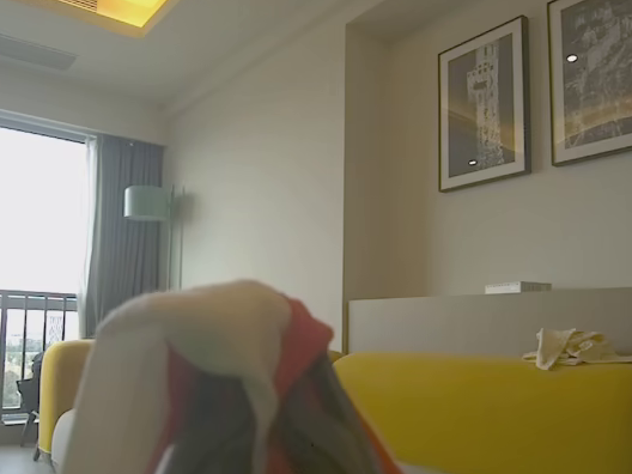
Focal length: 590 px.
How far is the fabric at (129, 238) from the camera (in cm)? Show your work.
True size ≈ 40.8 cm
Edges: (91, 236), (159, 240)
Apparent size = sqrt((159 - 91)^2 + (240 - 236)^2) = 68 px
Depth = focal length * true size / apparent size = 590 * 40.8 / 68 = 354.0 cm
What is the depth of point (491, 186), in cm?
217.0
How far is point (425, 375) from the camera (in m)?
1.662
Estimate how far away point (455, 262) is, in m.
2.273
